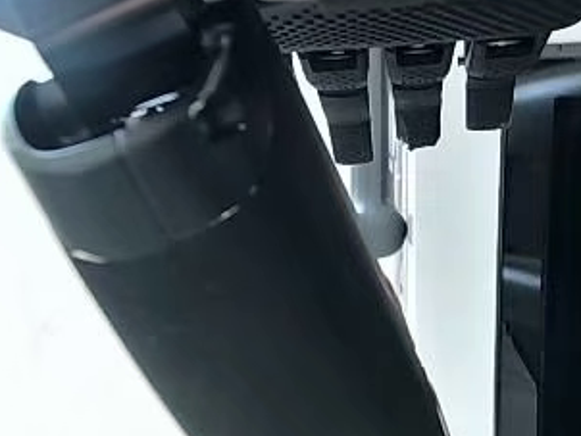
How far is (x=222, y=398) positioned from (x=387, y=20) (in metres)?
0.051

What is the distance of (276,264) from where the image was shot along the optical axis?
6.5 centimetres

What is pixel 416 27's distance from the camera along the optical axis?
0.247 feet

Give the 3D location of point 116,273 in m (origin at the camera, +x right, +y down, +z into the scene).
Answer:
(-0.018, 0.006, 0.063)

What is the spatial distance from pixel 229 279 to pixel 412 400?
3.6cm

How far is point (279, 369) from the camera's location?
0.230 feet

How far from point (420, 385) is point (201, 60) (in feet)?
0.185

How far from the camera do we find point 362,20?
70 mm

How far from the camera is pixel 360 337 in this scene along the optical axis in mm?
73

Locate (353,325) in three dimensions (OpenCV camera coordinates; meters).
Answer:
(0.008, 0.013, 0.072)

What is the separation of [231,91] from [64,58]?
0.016 m

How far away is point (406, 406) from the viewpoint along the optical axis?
81mm

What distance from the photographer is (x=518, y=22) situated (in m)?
0.070

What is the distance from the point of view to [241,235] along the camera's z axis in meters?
0.062

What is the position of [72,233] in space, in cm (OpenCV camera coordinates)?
(-2.2, 0.1, 6.1)

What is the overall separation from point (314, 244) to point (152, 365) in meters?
0.024

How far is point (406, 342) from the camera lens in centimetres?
8.3

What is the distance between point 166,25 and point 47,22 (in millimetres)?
11
